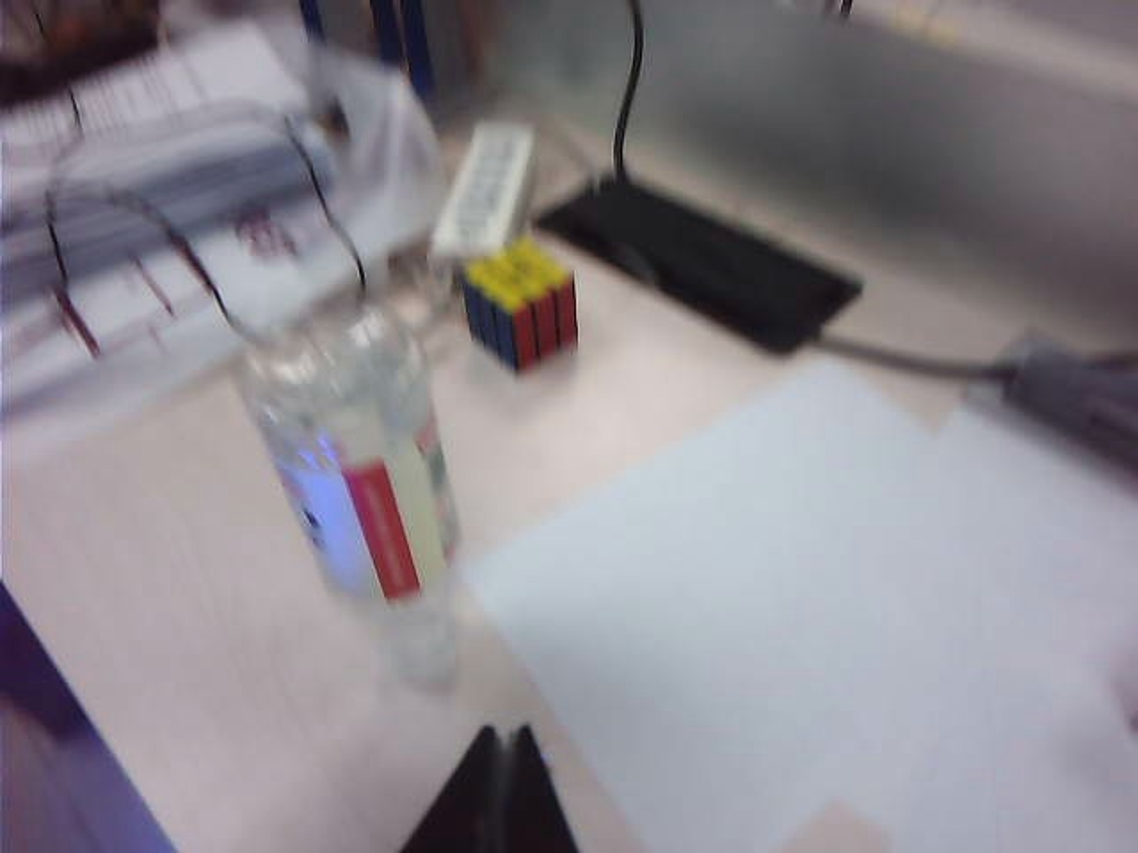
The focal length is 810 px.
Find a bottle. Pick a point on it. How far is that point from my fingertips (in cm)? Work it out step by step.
Where the fingertips would meet: pixel (503, 738), depth ≈ 9.6 cm
Bottle: pixel (333, 386), depth ≈ 27.9 cm
Ahead = object depth - fingertip depth = 27.9 - 9.6 = 18.3 cm
Right of the fingertips ≈ -7.6 cm
Down from the fingertips ≈ -5.0 cm
Total distance = √(ahead² + right² + down²) = √(18.3² + (-7.6)² + (-5.0)²) = 20.4 cm
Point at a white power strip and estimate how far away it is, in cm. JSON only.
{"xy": [488, 199], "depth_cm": 65.1}
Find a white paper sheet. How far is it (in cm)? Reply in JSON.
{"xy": [831, 603], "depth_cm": 44.2}
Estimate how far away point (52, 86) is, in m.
0.803
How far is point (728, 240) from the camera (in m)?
0.656
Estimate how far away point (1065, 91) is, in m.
0.490
